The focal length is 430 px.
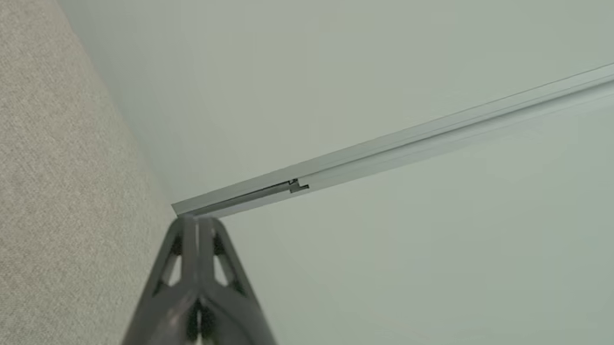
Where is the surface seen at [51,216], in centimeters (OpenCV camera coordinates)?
(-14.2, 2.4, 21.7)

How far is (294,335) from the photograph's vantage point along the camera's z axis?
95.5cm

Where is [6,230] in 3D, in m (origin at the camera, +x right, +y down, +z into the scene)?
(-0.144, 0.027, 0.181)

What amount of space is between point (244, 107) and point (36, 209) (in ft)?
1.685

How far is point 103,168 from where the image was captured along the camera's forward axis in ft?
0.987

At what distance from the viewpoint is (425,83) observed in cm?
73.2

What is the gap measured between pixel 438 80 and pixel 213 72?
347mm

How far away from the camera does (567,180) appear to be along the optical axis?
85.8 cm

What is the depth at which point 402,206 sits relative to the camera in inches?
33.18

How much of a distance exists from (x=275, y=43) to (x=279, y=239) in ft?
1.221

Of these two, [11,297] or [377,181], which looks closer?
[11,297]

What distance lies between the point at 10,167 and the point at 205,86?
0.497 metres

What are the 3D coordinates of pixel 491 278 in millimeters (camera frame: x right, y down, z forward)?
(361, 214, 944)

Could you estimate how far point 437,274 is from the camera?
3.025ft

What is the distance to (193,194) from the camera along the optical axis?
76.5 cm

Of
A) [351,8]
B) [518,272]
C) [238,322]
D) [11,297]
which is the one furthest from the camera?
[518,272]

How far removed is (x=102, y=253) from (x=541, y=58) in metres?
0.713

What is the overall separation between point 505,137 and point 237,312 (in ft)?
2.658

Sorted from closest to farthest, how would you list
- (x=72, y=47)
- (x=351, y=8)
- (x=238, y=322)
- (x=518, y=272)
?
(x=238, y=322) → (x=72, y=47) → (x=351, y=8) → (x=518, y=272)

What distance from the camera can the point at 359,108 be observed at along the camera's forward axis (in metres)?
0.735

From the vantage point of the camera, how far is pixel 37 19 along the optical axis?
0.933ft

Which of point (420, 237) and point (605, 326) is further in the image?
point (605, 326)

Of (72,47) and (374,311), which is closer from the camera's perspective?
(72,47)
